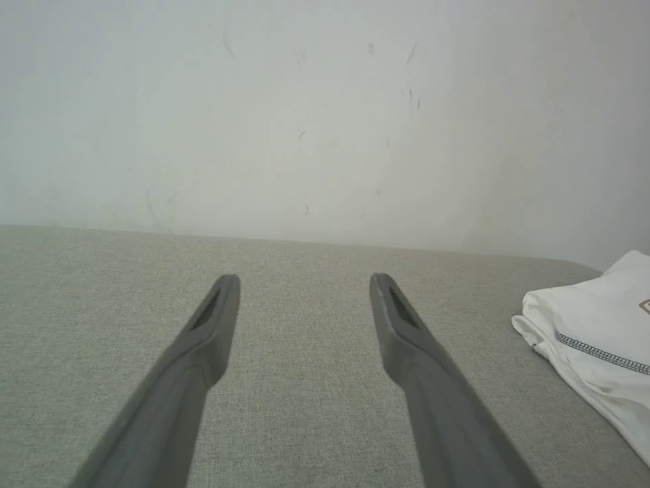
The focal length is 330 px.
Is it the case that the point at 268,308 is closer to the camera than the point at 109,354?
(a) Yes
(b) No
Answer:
b
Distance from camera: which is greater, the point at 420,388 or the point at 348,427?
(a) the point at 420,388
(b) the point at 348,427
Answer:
b
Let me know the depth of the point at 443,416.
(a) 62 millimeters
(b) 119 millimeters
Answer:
a
